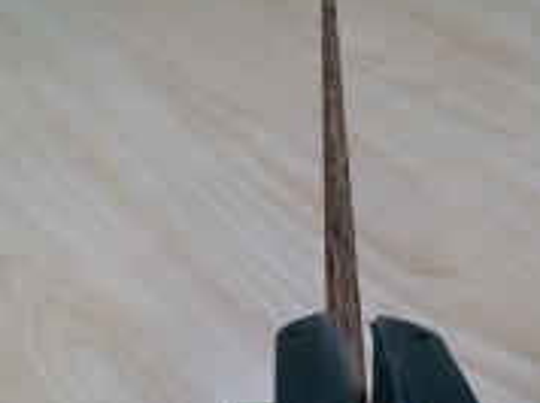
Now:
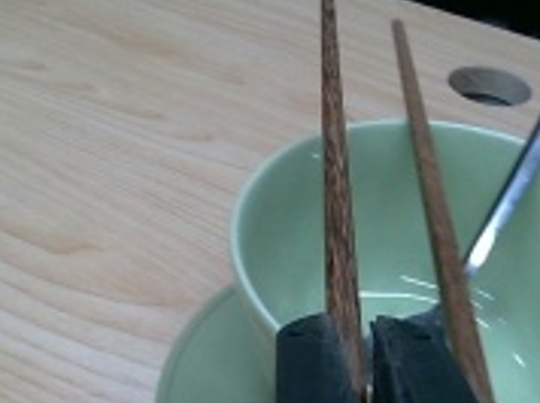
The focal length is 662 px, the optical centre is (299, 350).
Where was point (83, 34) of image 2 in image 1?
[423, 30]
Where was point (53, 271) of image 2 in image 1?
[413, 293]
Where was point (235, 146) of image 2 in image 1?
out of view
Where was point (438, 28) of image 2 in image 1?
out of view
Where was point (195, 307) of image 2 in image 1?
out of view
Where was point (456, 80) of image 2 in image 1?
out of view
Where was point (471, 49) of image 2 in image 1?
out of view
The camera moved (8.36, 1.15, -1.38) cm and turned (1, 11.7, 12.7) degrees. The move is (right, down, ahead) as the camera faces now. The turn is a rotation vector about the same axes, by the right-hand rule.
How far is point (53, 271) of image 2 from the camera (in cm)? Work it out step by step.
In image 1: (413, 293)
Lens distortion: small
Corrected for the turn = (413, 293) rotated by (-1, -11.7, -12.7) degrees = (264, 297)
Shift in x = 264 - 53 = 211 px
Pixels from centre = 264 - 299 = -35 px
Depth = (focal length · move right - pixels from centre · move ahead) / shift = (662 · 8.36 - (-35) · (-1.38)) / 211 = (5534.32 - 48.3) / 211 = 5486.02 / 211 = 26.0 cm
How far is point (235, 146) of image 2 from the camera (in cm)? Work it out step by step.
In image 1: out of view, so can't triangulate
Depth by eye ≈ 32.6 cm
